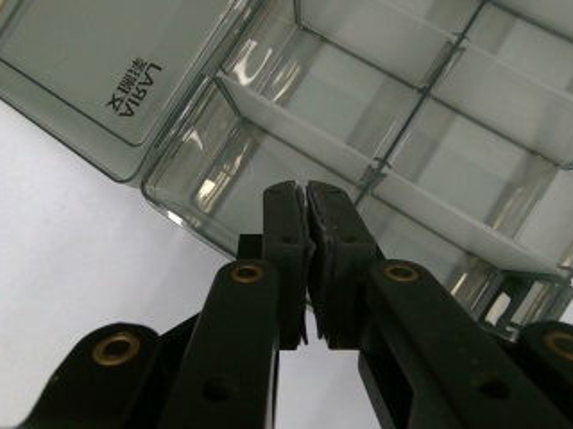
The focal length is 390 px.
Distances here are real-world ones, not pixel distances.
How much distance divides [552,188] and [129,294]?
181mm

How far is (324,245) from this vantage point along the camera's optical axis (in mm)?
84

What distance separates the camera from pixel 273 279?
72 mm

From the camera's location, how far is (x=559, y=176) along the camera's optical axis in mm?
157

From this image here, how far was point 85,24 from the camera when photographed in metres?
0.176

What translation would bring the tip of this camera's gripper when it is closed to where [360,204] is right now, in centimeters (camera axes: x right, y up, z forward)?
(2.2, 0.6, 4.1)

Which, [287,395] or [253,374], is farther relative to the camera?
[287,395]

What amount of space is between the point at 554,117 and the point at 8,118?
0.230 metres

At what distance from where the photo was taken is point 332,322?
8.5 centimetres

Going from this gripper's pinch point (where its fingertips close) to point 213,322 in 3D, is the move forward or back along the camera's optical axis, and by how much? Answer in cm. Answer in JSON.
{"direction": "back", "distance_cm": 5.2}

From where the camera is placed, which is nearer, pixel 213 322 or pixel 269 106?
pixel 213 322

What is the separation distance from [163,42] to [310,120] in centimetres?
7.2

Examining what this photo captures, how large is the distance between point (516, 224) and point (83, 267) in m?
0.185

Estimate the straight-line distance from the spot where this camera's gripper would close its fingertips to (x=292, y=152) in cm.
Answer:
6.2

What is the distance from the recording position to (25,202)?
6.98 inches

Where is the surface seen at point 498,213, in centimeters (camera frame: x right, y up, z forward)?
(8.5, 0.0, 15.8)

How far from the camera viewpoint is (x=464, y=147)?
0.528 feet

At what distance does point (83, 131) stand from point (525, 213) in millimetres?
187

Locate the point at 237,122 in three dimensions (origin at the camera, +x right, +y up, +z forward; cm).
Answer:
(-2.2, 4.0, 17.0)

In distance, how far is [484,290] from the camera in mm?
155

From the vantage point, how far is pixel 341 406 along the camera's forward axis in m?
0.156

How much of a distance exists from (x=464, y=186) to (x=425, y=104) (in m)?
0.037

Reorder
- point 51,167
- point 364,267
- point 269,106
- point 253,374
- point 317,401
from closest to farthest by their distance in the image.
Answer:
point 253,374, point 364,267, point 269,106, point 317,401, point 51,167

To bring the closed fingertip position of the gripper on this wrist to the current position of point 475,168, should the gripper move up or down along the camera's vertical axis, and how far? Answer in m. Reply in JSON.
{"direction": "up", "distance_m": 0.021}

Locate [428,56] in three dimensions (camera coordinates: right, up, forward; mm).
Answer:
(50, 56, 139)

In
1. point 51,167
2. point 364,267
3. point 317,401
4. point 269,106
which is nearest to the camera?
point 364,267

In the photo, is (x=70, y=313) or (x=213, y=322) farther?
(x=70, y=313)
